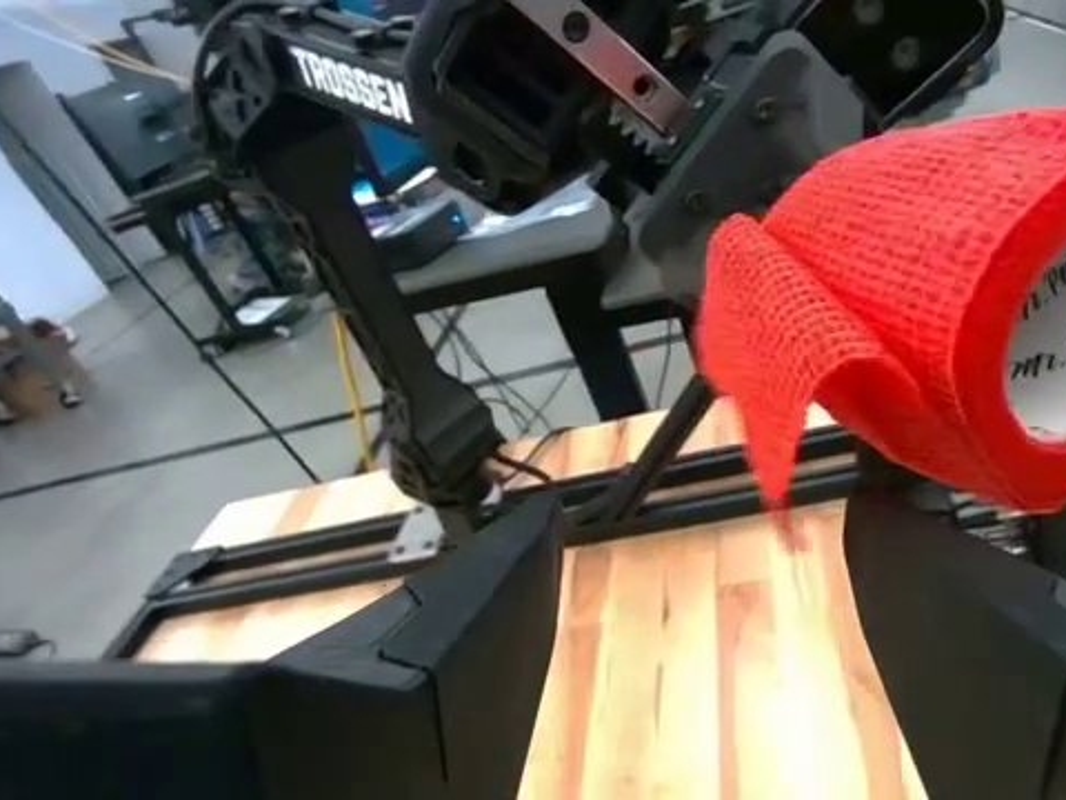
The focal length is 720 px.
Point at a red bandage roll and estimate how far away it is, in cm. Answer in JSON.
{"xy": [962, 296], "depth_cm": 8.5}
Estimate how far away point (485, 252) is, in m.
0.983
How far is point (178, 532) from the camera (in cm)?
271.0
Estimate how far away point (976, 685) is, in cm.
7.3
